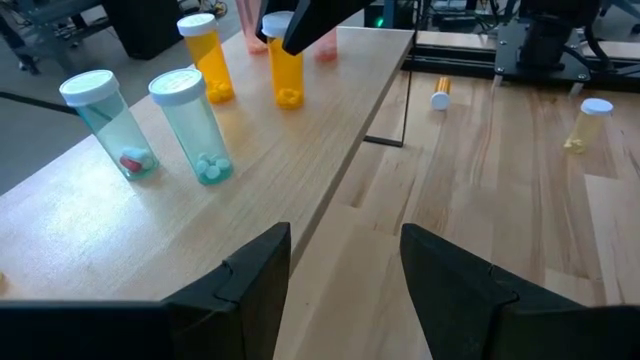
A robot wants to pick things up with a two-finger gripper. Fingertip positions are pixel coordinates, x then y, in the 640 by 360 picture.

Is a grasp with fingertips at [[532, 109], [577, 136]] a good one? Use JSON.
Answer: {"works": false, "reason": "slips"}

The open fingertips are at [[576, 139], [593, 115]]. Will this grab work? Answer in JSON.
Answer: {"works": true}

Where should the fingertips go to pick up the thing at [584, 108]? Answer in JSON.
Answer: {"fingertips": [[562, 120], [610, 134]]}

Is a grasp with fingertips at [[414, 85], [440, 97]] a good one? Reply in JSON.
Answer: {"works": false, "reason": "finger_hits_object"}

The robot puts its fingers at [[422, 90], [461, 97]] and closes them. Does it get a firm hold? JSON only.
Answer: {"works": true}

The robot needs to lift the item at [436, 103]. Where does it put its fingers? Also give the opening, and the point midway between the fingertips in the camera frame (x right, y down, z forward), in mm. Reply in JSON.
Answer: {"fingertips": [[427, 94], [456, 97]], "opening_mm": 42, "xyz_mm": [182, -132, 492]}

